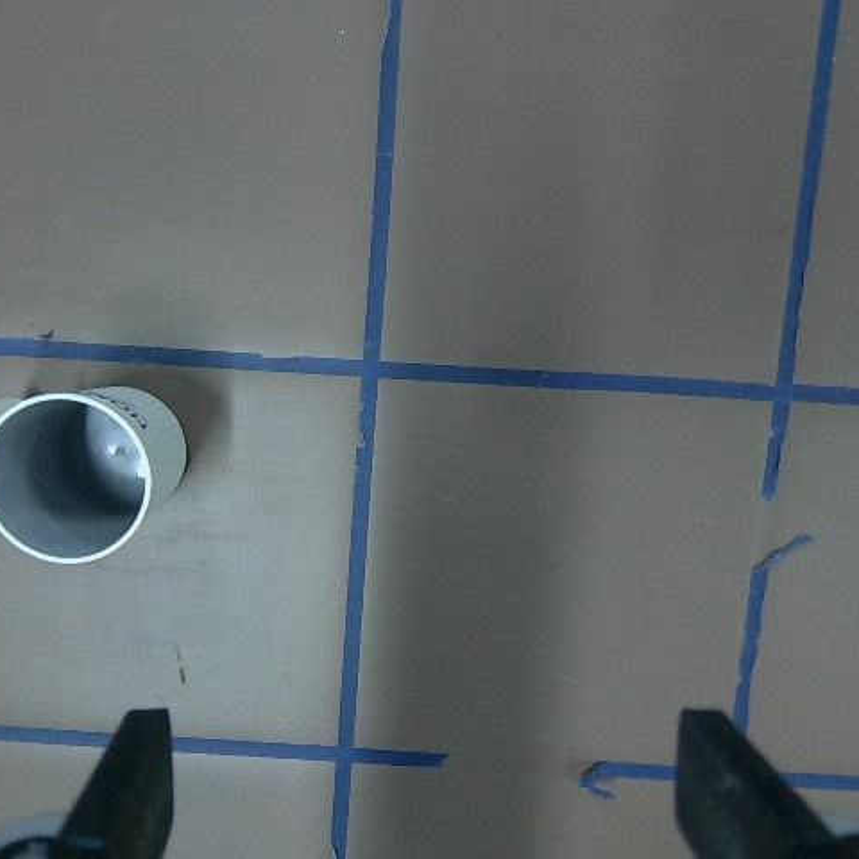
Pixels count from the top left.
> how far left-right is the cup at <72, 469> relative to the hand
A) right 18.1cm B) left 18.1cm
B)
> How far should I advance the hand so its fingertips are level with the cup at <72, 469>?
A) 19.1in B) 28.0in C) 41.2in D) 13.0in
D)
